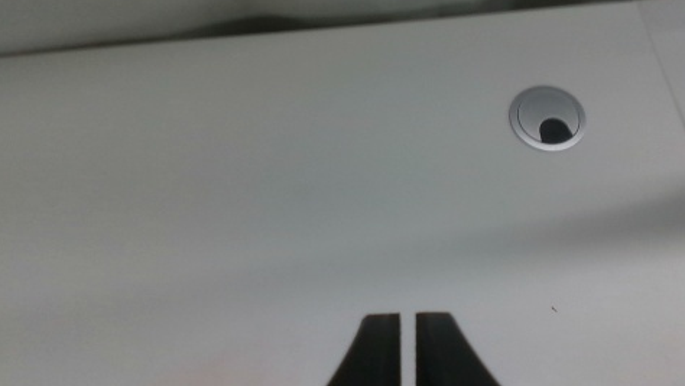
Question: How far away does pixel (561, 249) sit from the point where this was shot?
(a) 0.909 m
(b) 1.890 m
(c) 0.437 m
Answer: c

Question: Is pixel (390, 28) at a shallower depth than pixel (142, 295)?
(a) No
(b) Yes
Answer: a

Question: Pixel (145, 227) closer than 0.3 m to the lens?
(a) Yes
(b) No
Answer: b

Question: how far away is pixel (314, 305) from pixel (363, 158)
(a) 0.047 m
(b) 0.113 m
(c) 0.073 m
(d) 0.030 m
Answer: b

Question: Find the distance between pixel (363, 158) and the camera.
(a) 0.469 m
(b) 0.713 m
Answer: a

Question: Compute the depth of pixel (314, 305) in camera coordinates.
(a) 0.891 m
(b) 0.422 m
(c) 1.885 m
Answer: b

